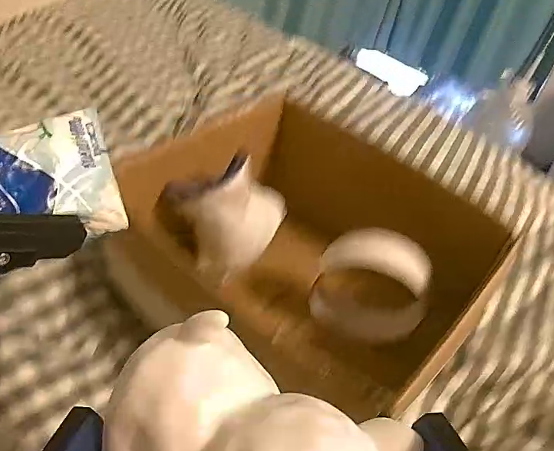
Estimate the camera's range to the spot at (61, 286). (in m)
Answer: ~0.295 m
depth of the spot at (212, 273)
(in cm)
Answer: ~33.0 cm
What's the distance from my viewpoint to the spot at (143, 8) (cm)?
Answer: ~62.0 cm
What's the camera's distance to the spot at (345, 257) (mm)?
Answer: ~305 mm
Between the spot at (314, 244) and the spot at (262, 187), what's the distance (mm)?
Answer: ~71 mm
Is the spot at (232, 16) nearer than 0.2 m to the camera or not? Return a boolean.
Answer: false
